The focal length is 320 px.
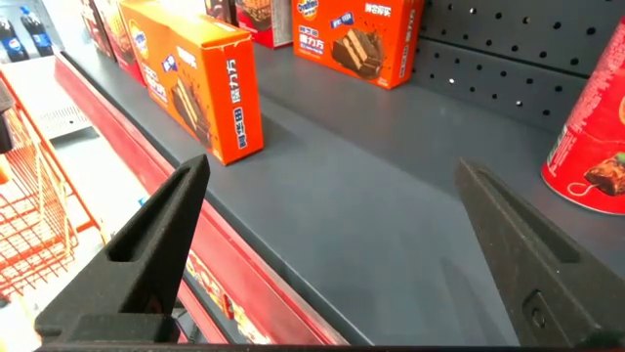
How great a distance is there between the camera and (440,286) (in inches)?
8.10

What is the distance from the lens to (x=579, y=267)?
0.076 meters

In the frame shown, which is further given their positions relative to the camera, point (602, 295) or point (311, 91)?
point (311, 91)

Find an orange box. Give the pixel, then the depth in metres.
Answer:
[199, 83], 0.252 metres

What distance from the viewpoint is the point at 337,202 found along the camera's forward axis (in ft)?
0.828

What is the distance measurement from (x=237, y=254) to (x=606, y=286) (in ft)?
0.623

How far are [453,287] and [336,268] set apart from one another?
0.076 meters

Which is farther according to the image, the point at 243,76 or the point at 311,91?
the point at 311,91

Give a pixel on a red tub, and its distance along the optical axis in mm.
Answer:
(591,146), 228 mm

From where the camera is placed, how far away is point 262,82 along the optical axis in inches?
15.89

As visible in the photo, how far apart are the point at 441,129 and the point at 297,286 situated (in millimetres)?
225

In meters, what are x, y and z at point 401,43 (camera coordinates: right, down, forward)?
(0.105, -0.152, 0.369)

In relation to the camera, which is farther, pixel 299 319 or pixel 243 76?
pixel 243 76

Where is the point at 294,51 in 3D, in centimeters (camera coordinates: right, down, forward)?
(-2.5, -18.8, 48.6)

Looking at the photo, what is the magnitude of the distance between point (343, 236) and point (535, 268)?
0.509ft

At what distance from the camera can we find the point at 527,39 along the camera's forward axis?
30.5 centimetres

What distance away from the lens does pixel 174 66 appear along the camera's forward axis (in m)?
0.282

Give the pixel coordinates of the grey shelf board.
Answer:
[370, 225]

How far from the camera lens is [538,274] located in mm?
79

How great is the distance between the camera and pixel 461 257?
0.221m
